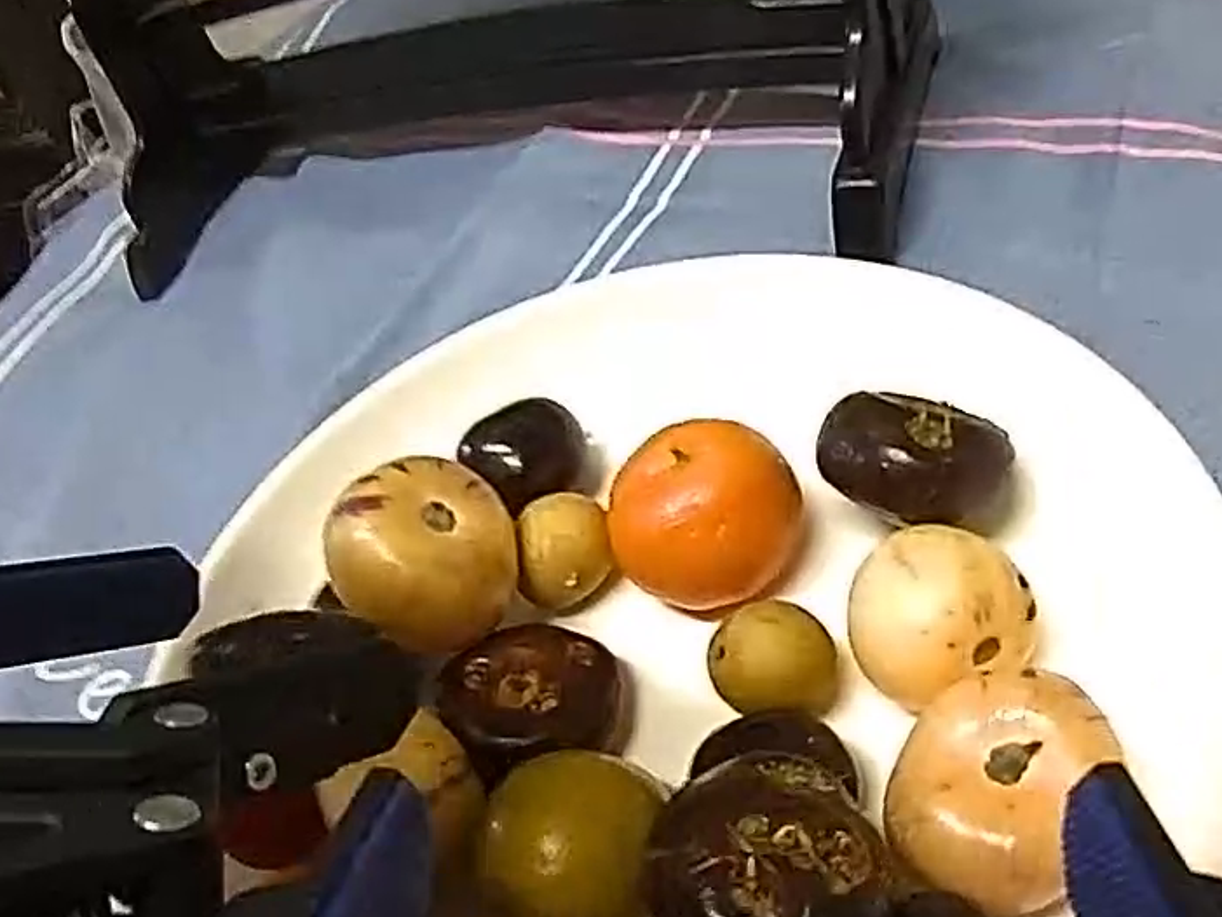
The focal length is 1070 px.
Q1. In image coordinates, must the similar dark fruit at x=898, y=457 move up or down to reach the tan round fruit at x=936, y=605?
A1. down

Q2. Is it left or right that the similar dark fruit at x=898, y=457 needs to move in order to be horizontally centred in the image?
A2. left

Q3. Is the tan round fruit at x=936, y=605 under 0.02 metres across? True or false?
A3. false

